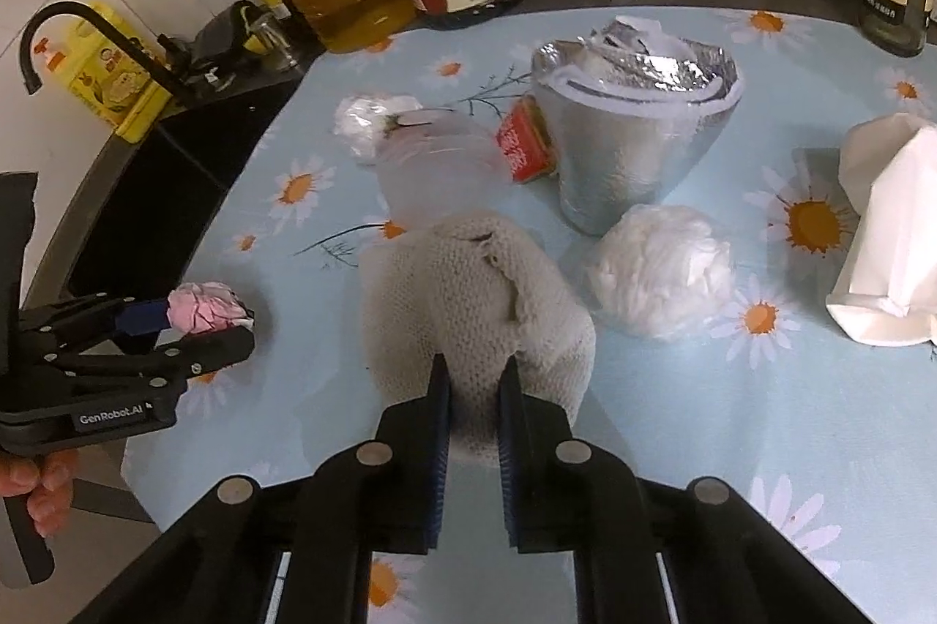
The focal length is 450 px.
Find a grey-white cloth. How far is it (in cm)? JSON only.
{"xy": [468, 289], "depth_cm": 12.1}
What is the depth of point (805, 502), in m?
0.107
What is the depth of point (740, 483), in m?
0.122
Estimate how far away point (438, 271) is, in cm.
12.6
